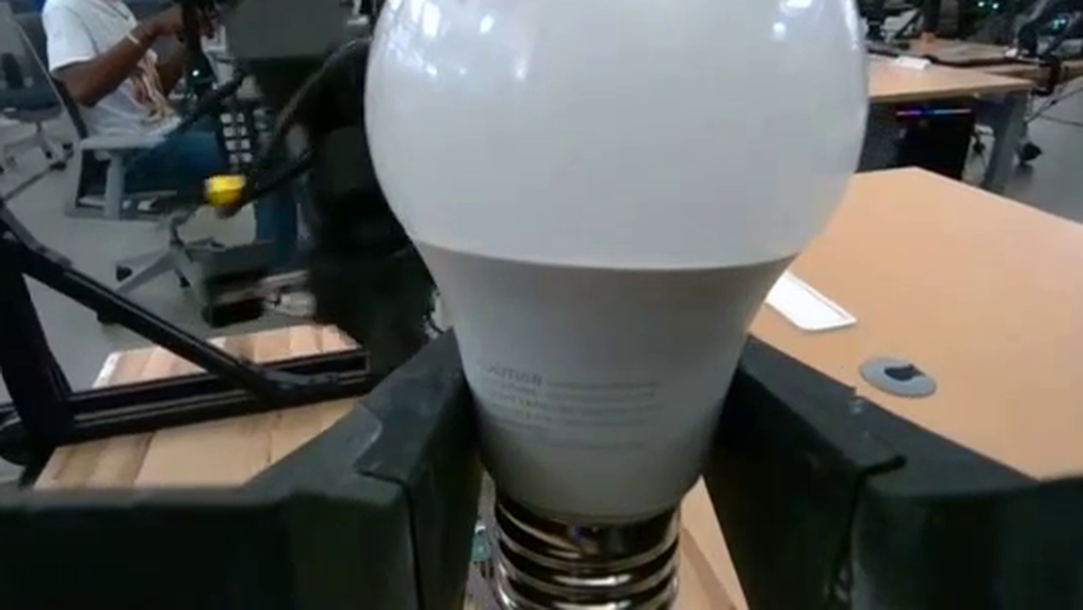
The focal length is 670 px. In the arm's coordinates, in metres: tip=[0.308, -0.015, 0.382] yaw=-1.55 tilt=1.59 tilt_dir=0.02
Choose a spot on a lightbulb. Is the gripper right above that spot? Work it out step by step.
Lightbulb: pixel (614, 171)
Going straight down, the gripper lands: below the picture
Error right in the picture ≈ 0.000 m
Error up in the picture ≈ -0.037 m, after correcting for the viewing angle (in raw pixels, the point is above the landing spot)
Picture right, in the arm's axes = (cos(yaw), sin(yaw)) = (cos(-1.55), sin(-1.55)) = (0.021, -1.000)
Picture up, in the arm's axes = (-sin(yaw), cos(yaw)) = (1.000, 0.021)
Move = error right × picture right + error up × picture up = 0.000 × (0.021, -1.000) + (-0.037) × (1.000, 0.021) = (-0.037, -0.001) m
New position = tip + move = (0.308, -0.015) + (-0.037, -0.001) = (0.271, -0.016) m
Length of the move = √((-0.037)² + (-0.001)²) = 0.037 m
Lined up (within 0.02 m)? 0.037 ≥ 0.02, so no
